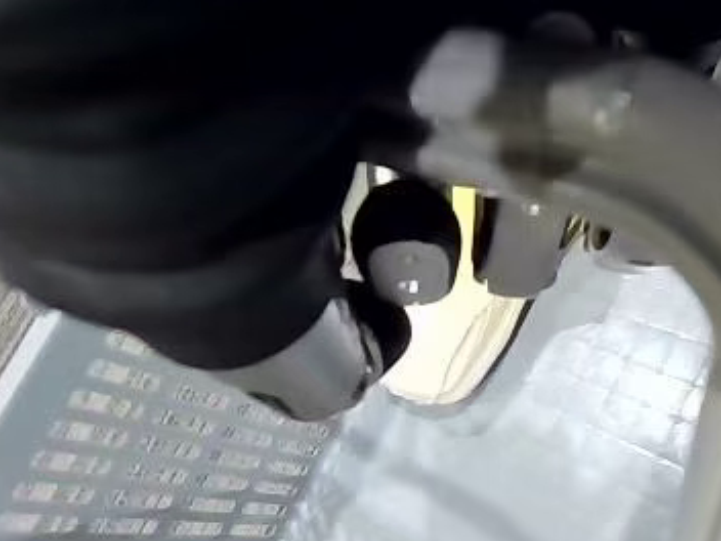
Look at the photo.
I want the one farther from the camera, the surface at (x=338, y=492) or the surface at (x=25, y=451). Answer: the surface at (x=338, y=492)
From where this photo was taken, how far away is the surface at (x=416, y=152)? In mm, please. Answer: approx. 63 mm
What's the camera-distance offset of the surface at (x=246, y=478) beyond the surface at (x=420, y=285)? In mm, please. Answer: approx. 248 mm
